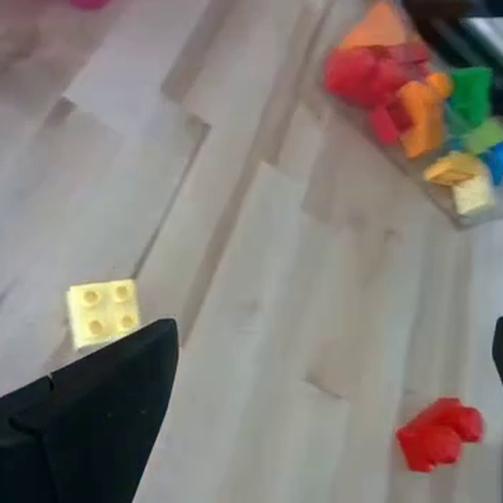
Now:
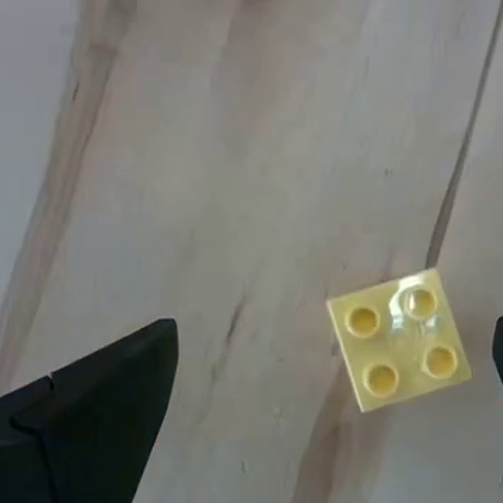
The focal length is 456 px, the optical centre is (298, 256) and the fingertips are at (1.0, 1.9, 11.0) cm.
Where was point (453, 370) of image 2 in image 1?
[131, 327]
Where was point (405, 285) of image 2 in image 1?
[116, 284]
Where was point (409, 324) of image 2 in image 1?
[114, 302]
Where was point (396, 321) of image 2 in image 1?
[108, 300]
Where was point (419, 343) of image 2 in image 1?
[117, 312]
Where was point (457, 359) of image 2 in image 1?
[135, 323]
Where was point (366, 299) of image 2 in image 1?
[93, 288]
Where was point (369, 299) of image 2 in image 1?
[95, 288]
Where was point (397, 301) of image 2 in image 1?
[110, 291]
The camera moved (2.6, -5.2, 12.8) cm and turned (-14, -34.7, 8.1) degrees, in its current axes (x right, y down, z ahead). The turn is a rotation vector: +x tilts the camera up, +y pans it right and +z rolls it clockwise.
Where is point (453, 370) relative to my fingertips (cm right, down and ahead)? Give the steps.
Match in image 1: (131, 327)
Lens distortion: small
With the camera's turn undone = (131, 327) rotated by (14, 34.7, -8.1) degrees = (421, 214)
Parallax in y = 214 - 370 = -156 px
Pixels from centre = 214 - 256 = -42 px
Depth = (focal length * move down - pixels from centre * move ahead) / parallax = (456 * (-5.2) - (-42) * 12.8) / (-156) = (-2371.2 - (-537.6)) / (-156) = -1833.6 / (-156) = 11.8 cm
Right of the camera = (x - centre x) * depth / focal length = (453 - 298) * 11.8 / 456 = 4.0 cm
Down from the camera = (y - centre y) * depth / focal length = (370 - 256) * 11.8 / 456 = 3.0 cm
From the fingertips = (right, down, depth) - fingertips = (4.0, 3.0, 11.8) - (1.0, 1.9, 11.0) = (3.0, 1.1, 0.8) cm
Between the fingers? maybe
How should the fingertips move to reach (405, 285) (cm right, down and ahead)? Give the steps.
Match in image 1: (116, 284)
Lens distortion: small
With the camera's turn undone = (116, 284) rotated by (14, 34.7, -8.1) degrees = (400, 175)
Parallax in y = 175 - 285 = -110 px
Pixels from centre = 175 - 256 = -81 px
Depth = (focal length * move down - pixels from centre * move ahead) / parallax = (456 * (-5.2) - (-81) * 12.8) / (-110) = (-2371.2 - (-1036.8)) / (-110) = -1334.4 / (-110) = 12.1 cm
Right of the camera = (x - centre x) * depth / focal length = (405 - 298) * 12.1 / 456 = 2.8 cm
Down from the camera = (y - centre y) * depth / focal length = (285 - 256) * 12.1 / 456 = 0.8 cm
From the fingertips = (right, down, depth) - fingertips = (2.8, 0.8, 12.1) - (1.0, 1.9, 11.0) = (1.8, -1.1, 1.1) cm
Between the fingers? maybe
